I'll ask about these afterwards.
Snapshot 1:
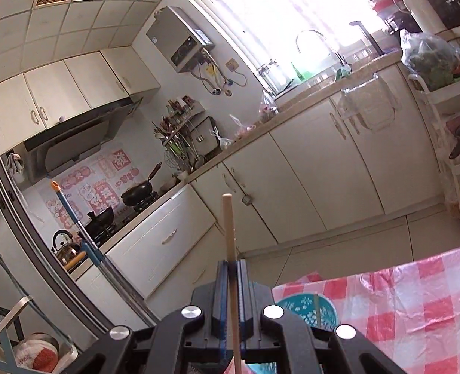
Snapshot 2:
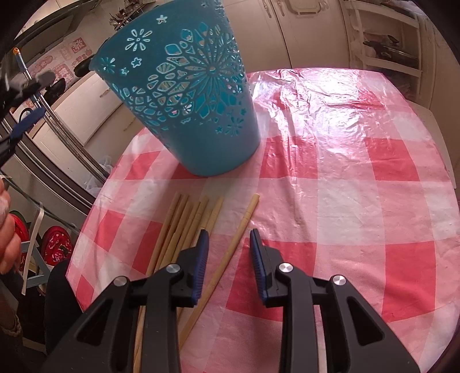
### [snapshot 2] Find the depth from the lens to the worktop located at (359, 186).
~115 millimetres

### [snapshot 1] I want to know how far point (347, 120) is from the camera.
~913 millimetres

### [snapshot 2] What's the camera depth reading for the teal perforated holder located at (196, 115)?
~119 millimetres

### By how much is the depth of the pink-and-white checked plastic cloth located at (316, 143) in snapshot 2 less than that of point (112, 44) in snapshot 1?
1526 millimetres

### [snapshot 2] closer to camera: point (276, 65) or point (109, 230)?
Point (109, 230)

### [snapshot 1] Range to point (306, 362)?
~49 millimetres

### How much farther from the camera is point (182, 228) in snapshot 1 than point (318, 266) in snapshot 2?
1329 millimetres

